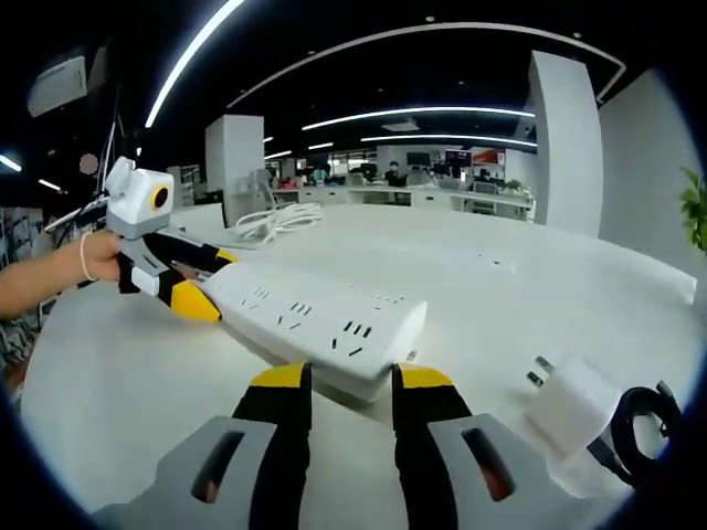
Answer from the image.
Query: Can you tell how far the point at 198,228 is from the camera?
(1) 9.3ft
(2) 3.5ft
(3) 5.7ft
(4) 2.1ft
Result: 3
Query: Estimate depth: the point at 346,446.
(1) 0.3ft
(2) 0.5ft
Result: 1
Query: Depth estimate for the point at 497,129, please.
(1) 12.3ft
(2) 2.6ft
(3) 26.7ft
(4) 5.6ft
Result: 1
Query: What's the distance from my viewpoint to the point at 354,274?
(1) 0.6ft
(2) 0.9ft
(3) 1.6ft
Result: 2
Query: What's the range from the camera to the point at 507,150?
(1) 12.9ft
(2) 23.5ft
Result: 1
Query: Estimate the distance that separates the point at 198,228 and the point at 241,197.
(1) 14.4ft
(2) 8.9ft
Result: 2
Query: Is the point at 420,294 farther from the camera than the point at 241,197, or is it the other way around?
(1) the point at 241,197
(2) the point at 420,294
Result: 1
